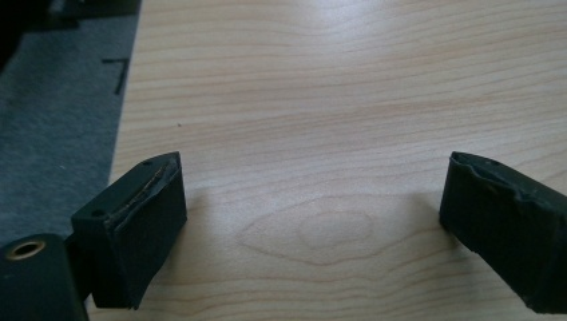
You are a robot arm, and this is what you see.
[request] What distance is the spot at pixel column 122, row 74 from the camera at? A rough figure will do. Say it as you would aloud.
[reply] One hundred eleven centimetres
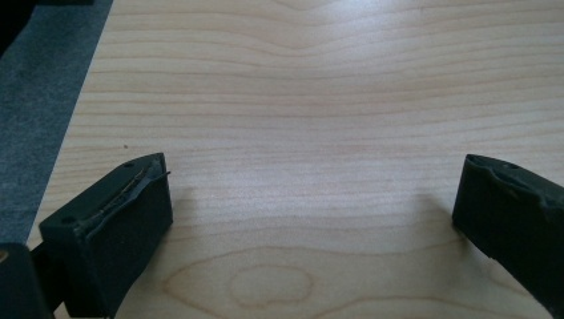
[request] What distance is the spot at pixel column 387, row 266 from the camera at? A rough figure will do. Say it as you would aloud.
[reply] Nine centimetres
